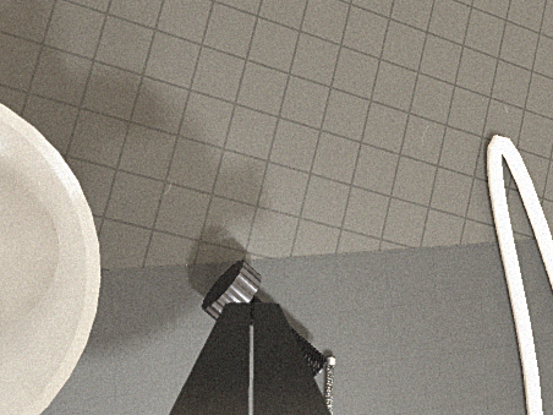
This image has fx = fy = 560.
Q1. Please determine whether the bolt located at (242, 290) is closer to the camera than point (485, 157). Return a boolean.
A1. true

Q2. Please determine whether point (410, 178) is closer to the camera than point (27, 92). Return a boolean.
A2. false

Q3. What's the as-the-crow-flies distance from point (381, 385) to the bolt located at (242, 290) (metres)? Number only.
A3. 0.08

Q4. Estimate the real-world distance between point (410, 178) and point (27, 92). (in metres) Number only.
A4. 0.16

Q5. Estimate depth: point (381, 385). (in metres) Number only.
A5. 0.24

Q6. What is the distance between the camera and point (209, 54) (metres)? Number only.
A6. 0.22

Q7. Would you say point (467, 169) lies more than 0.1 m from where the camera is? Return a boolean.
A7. true

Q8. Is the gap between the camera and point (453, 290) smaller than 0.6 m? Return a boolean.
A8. true

